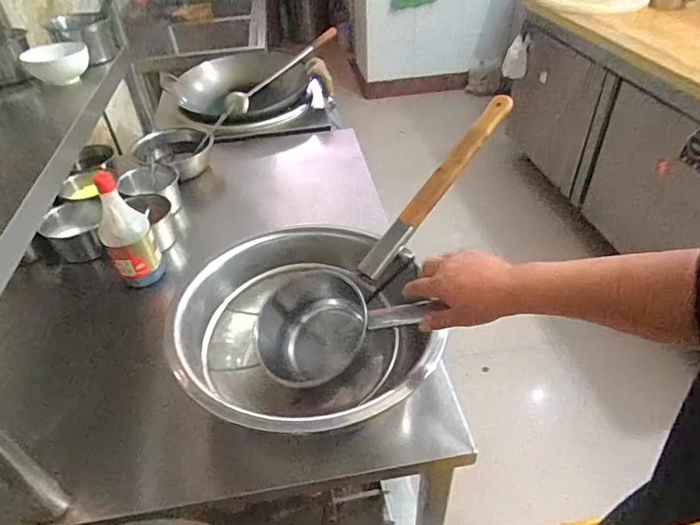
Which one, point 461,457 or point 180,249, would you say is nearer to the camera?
point 461,457

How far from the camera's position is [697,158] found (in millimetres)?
1401

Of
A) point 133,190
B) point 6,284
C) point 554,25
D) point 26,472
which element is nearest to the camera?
point 26,472

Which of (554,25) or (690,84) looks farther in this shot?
(554,25)

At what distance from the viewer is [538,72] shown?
1902mm

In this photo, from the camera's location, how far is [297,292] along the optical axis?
70.7cm

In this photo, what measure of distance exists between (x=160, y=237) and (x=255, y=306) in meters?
0.320

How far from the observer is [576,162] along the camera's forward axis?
7.320ft

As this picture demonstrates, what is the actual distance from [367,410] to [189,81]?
121.3cm

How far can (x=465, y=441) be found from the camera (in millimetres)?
644

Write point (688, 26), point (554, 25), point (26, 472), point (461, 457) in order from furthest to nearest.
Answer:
point (554, 25)
point (688, 26)
point (461, 457)
point (26, 472)

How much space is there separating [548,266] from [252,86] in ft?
4.011

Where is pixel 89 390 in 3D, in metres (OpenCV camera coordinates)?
(-0.535, 0.262, 0.975)

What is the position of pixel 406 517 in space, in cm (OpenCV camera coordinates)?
(11.7, 53.7, 100.9)

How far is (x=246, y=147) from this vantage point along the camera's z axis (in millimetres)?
1300

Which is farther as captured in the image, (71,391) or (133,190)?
(133,190)

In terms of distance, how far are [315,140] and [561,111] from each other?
1296mm

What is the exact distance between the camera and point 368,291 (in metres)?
0.736

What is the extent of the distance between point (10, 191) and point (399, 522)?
1.034 meters

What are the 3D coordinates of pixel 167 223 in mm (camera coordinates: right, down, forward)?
(-377, -81, 981)

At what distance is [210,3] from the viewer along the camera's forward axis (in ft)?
7.232

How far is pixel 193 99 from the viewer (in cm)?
142.9

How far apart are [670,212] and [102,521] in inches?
73.31
